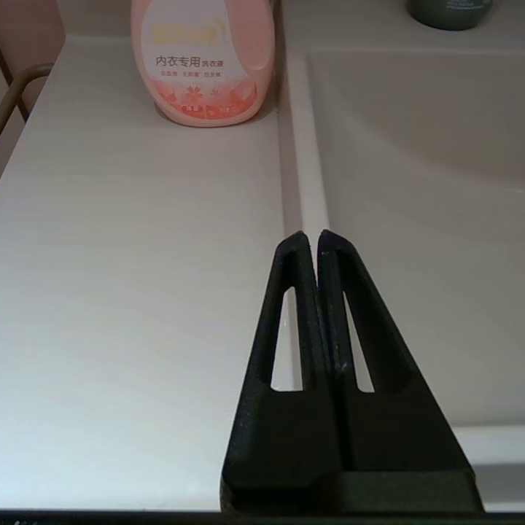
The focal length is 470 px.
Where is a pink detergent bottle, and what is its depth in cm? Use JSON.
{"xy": [200, 39], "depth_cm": 37.6}
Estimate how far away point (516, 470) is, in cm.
21.5
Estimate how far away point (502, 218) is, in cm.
45.9
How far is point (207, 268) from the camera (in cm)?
35.4
